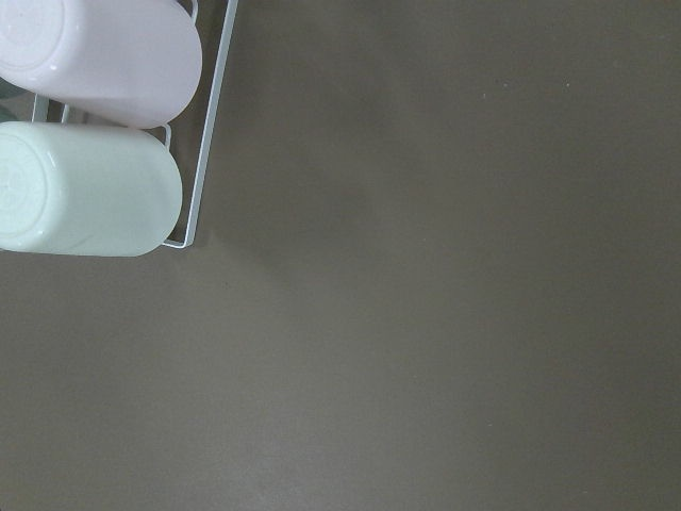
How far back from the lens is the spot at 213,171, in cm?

37.0 cm.

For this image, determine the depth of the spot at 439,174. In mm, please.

354 mm.

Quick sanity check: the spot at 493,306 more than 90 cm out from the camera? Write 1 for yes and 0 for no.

0

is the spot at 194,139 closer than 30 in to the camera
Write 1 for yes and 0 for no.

1

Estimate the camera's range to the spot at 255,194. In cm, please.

36.9 cm.

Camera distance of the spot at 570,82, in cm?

33.6 cm.

